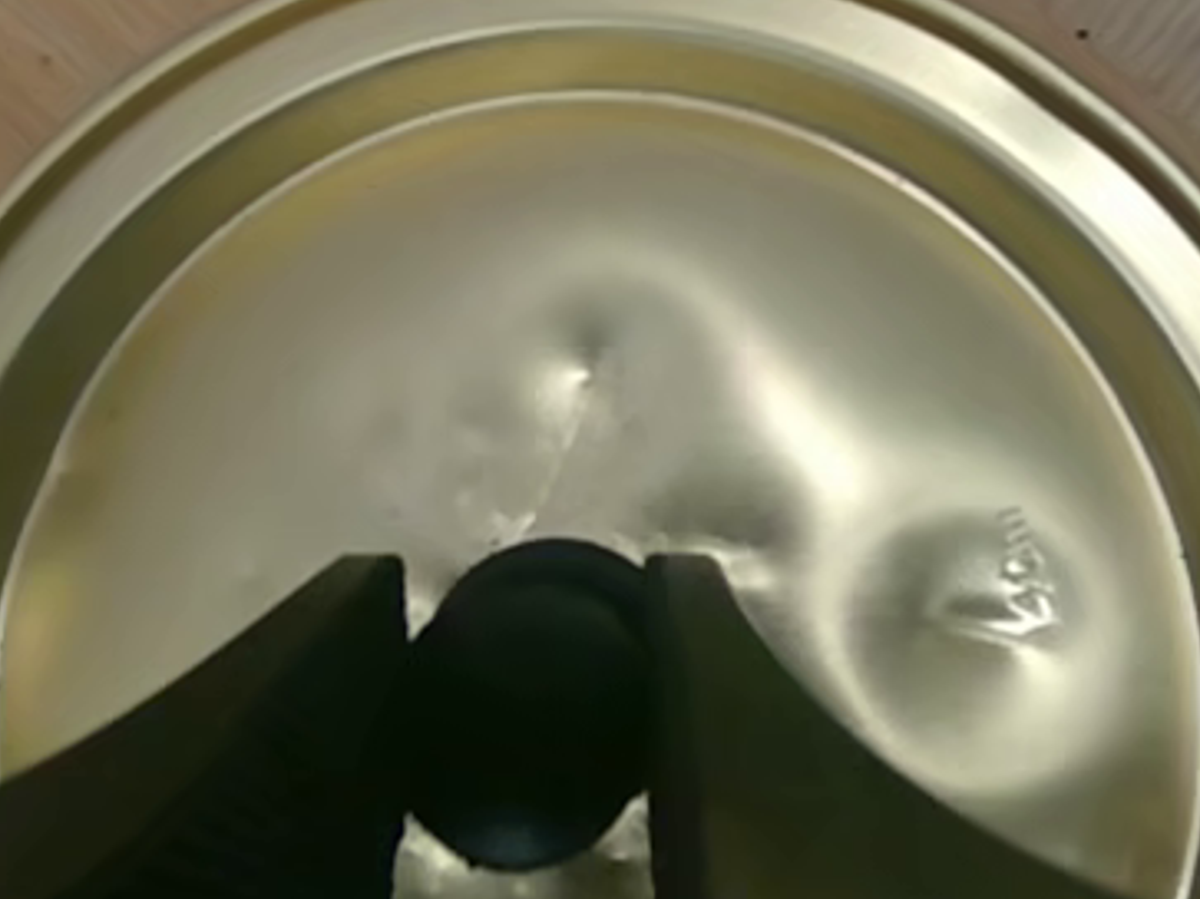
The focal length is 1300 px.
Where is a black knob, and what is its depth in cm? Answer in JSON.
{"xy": [523, 718], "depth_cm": 11.6}
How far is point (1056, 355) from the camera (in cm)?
14.1
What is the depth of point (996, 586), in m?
0.138
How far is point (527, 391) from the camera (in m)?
0.150
